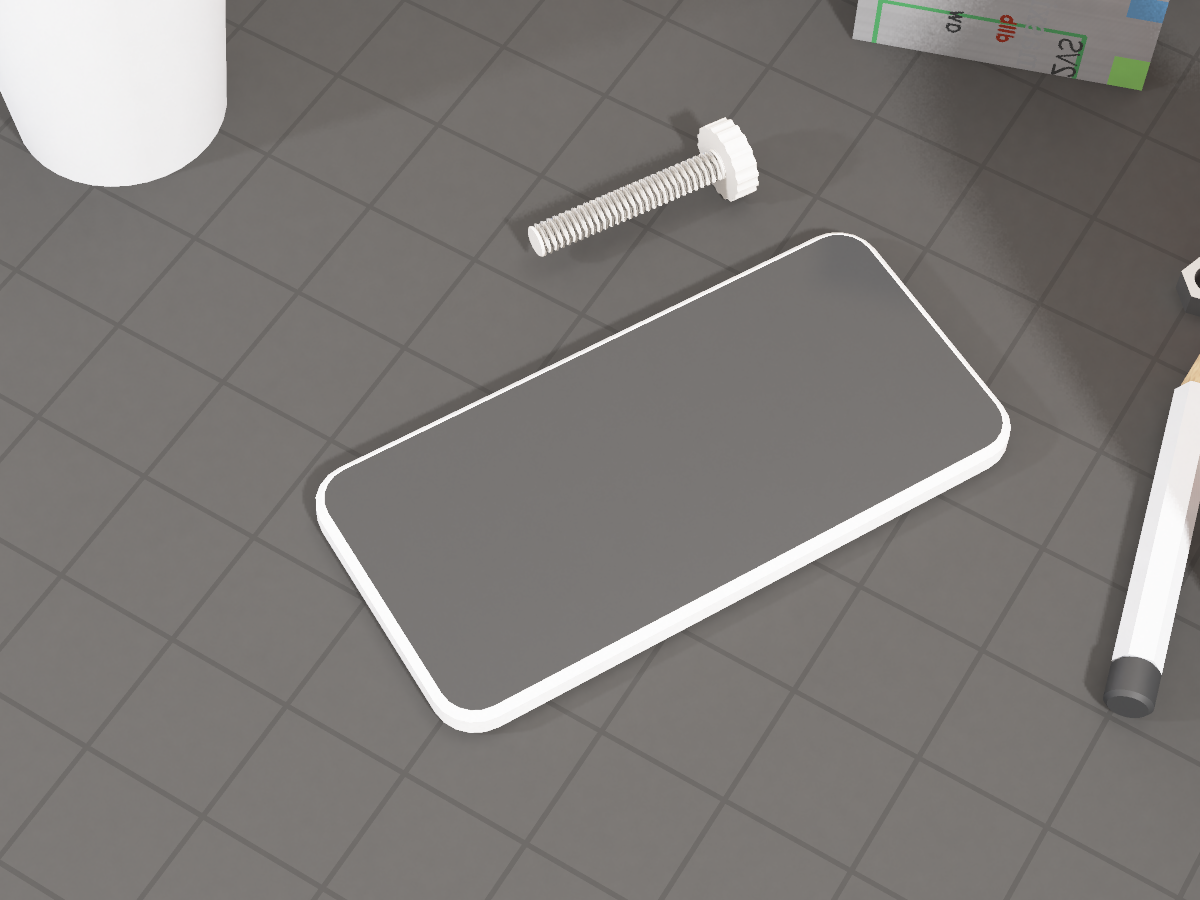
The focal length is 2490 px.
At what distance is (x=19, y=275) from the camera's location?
58.6cm

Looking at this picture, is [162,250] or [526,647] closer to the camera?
[526,647]

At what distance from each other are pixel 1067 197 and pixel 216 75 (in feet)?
0.678

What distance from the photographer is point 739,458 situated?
0.553 metres

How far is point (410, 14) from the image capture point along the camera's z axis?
0.632 metres

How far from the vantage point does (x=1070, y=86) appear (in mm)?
623

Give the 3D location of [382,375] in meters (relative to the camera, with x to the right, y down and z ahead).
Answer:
(-0.050, -0.017, 0.573)

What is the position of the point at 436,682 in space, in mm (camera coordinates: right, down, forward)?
(-34, 49, 522)

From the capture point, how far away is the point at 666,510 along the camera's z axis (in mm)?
545

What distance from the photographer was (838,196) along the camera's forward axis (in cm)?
60.3

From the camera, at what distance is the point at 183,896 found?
0.504m

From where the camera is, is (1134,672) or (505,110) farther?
(505,110)

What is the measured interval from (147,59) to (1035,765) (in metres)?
0.250

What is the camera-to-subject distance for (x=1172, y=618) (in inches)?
21.09

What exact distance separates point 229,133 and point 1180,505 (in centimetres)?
24.4

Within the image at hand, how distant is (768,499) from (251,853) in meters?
0.135

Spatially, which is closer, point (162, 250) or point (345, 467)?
point (345, 467)
